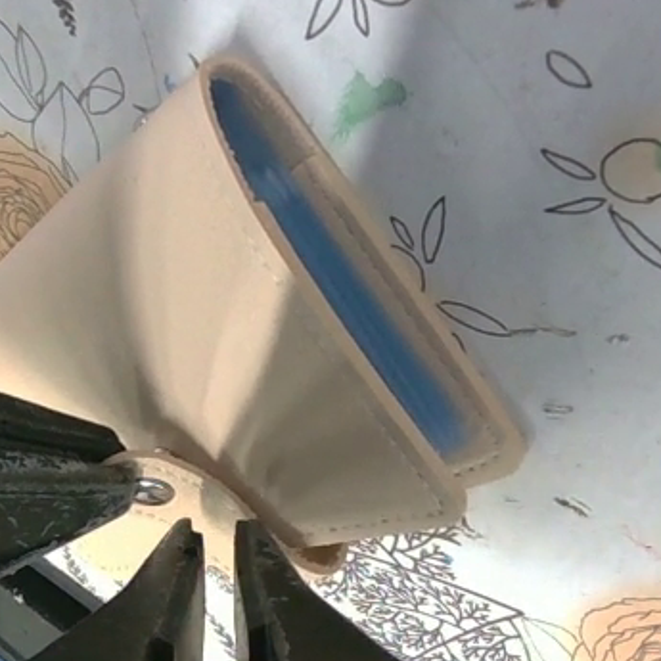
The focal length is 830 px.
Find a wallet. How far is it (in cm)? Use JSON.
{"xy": [200, 311], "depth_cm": 12.7}
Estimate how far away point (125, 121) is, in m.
0.136
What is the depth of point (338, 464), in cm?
13.0
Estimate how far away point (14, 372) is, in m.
0.161
